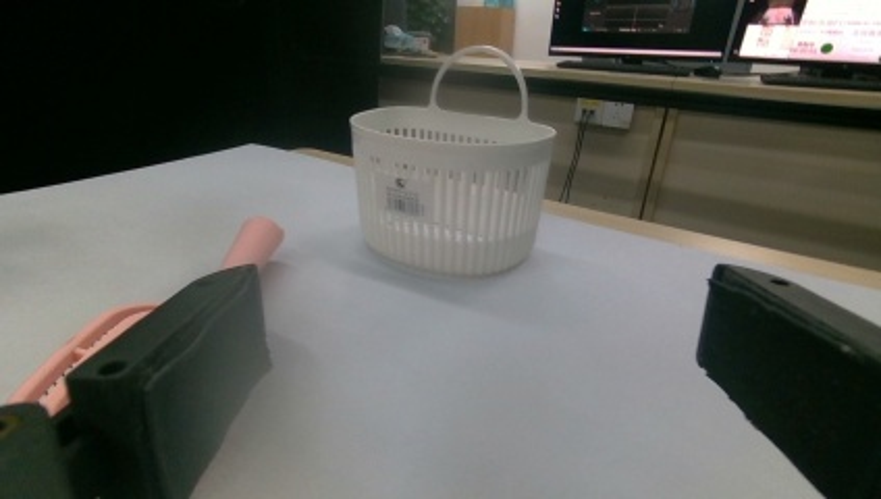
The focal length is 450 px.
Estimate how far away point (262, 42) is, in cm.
151.2
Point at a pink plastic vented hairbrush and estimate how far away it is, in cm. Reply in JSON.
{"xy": [260, 233], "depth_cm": 31.6}
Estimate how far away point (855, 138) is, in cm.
111.0
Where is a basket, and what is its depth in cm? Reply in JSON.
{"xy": [451, 167], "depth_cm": 29.3}
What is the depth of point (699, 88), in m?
1.203
